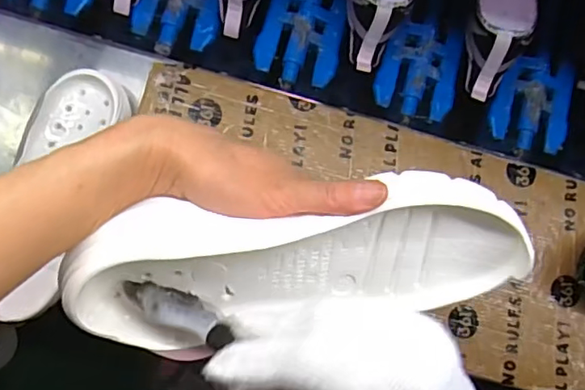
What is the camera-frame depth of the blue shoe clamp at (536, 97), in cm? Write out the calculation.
Edge pixels: (543, 54), (544, 153)
Physical size across the view ~ 11.3 cm
Size in pixels = sqrt((544 - 543)**2 + (153 - 54)**2) = 99 px
Focal length ~ 570 px
Depth = focal length * physical size / size in pixels = 570 * 11.3 / 99 = 65.1 cm
